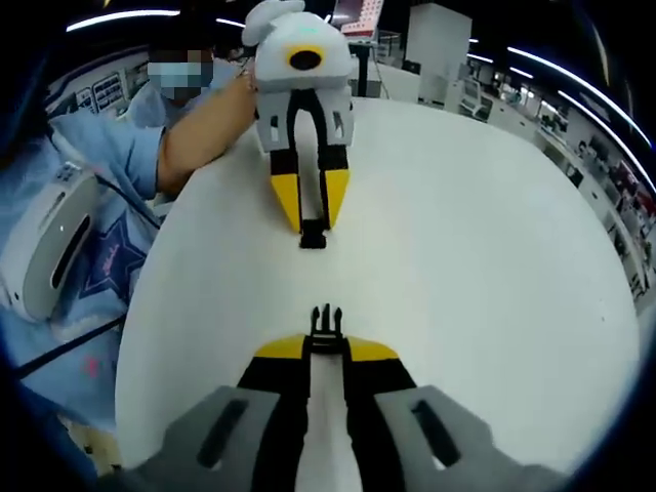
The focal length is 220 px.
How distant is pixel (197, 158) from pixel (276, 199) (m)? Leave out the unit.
0.159
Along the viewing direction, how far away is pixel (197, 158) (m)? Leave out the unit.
0.252
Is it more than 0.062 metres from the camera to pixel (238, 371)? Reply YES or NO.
YES
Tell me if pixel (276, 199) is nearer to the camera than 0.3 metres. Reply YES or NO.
YES
